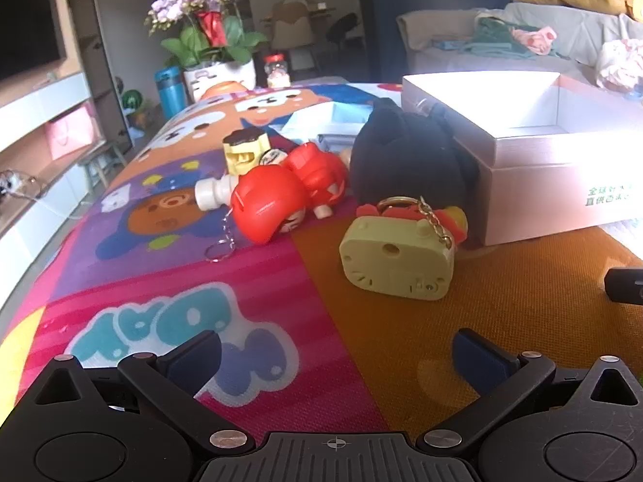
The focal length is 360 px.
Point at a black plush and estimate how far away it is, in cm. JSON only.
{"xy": [406, 154], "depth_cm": 18.2}
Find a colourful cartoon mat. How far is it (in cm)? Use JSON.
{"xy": [216, 274], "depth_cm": 22.0}
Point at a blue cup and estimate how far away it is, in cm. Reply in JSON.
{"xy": [170, 89], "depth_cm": 72.9}
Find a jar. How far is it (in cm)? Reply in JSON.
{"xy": [277, 69], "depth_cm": 117.7}
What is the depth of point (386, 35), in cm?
189.5
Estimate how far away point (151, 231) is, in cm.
27.4
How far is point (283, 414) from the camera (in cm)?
13.7
